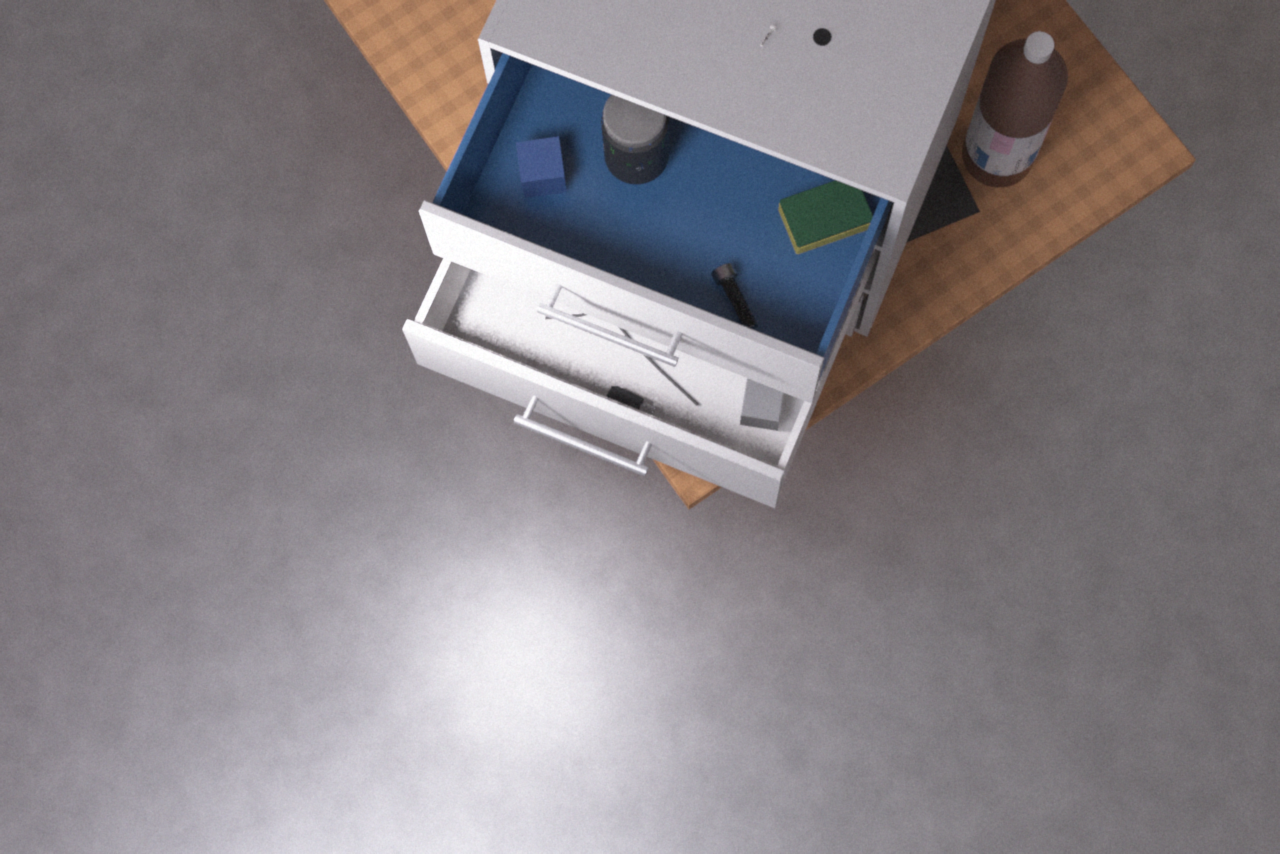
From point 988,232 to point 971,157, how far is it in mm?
93

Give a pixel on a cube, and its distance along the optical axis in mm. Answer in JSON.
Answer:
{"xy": [761, 406], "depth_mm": 2288}

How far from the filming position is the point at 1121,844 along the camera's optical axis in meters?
3.068

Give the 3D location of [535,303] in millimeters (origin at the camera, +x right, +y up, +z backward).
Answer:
(-117, 139, -2367)

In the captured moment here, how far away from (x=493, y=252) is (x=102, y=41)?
1.539 m

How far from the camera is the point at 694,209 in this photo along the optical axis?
2238 mm

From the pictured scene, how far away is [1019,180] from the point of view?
2.558 m

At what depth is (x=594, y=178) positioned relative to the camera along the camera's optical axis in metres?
2.249

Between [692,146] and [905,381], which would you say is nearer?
[692,146]

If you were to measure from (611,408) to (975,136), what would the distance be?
0.600 m

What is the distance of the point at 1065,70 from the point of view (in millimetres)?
2341

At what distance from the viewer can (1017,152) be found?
2454mm

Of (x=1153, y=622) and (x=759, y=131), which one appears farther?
(x=1153, y=622)

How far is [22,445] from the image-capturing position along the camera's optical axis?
3251mm

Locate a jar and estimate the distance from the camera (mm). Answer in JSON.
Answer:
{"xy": [634, 141], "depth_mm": 2136}

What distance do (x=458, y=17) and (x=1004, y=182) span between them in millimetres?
706

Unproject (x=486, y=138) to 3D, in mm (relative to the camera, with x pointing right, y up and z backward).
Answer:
(-161, 303, -2214)

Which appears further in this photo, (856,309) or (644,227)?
(856,309)

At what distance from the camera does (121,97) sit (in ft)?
11.139
